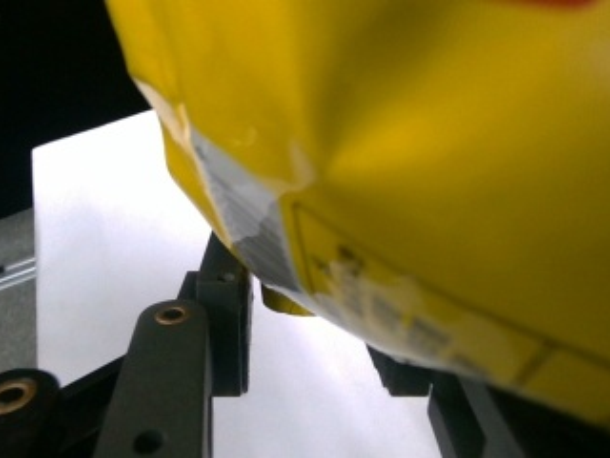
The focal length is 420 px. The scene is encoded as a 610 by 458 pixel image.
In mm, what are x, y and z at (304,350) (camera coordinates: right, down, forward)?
(-1, 61, 211)

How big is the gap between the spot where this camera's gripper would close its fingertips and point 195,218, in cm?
18.5

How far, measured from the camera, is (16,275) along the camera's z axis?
1.11 meters

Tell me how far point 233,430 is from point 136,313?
0.09m

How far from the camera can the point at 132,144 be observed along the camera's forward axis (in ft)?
1.14

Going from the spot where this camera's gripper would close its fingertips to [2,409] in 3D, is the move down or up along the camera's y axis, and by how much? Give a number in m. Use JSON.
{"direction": "down", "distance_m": 0.019}

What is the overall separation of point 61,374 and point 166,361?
0.616 ft

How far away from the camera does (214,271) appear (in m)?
0.09

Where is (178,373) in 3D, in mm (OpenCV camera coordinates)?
(-19, 22, 62)

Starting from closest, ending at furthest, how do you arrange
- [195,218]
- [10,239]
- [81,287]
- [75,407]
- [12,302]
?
1. [75,407]
2. [81,287]
3. [195,218]
4. [12,302]
5. [10,239]

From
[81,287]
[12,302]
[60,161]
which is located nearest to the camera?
[81,287]

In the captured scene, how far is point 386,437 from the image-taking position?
0.18 m

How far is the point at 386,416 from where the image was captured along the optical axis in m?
0.19

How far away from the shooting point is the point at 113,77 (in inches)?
35.04

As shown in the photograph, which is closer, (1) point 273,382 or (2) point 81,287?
(1) point 273,382

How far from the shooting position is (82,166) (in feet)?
1.09

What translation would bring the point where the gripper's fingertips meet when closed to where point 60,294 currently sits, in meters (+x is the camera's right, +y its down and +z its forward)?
(-0.151, 0.035, 0.132)

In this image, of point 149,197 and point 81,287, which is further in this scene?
point 149,197

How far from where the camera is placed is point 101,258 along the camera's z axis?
10.32 inches

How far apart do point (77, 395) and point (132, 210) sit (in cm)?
24.7

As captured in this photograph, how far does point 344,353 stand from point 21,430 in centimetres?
17.0

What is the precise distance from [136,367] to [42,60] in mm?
1012

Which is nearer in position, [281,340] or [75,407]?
[75,407]

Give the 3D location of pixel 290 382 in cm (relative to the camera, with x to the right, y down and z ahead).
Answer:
(-0.7, 7.4, 19.9)

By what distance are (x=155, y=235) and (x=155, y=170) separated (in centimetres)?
7.1

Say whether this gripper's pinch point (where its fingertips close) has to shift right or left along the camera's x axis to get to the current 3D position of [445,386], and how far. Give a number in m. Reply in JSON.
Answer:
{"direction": "right", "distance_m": 0.027}

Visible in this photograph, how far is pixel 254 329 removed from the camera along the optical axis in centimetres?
22.1
